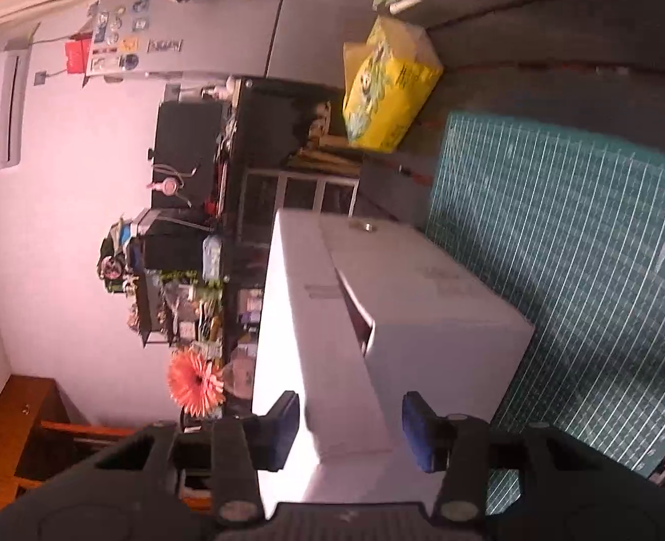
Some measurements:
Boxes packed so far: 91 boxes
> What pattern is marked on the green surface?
A grid of pale lines
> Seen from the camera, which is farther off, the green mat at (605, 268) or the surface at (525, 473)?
green mat at (605, 268)
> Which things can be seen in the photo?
A white box, a green gridded mat, a yellow package, a large coral-colored flower, a cluttered desk, a refrigerator and black gripper fingers are in view.
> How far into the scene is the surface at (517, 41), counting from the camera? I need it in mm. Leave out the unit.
213
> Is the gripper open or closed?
Open
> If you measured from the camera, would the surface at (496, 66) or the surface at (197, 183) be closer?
surface at (496, 66)
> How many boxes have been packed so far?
91 boxes
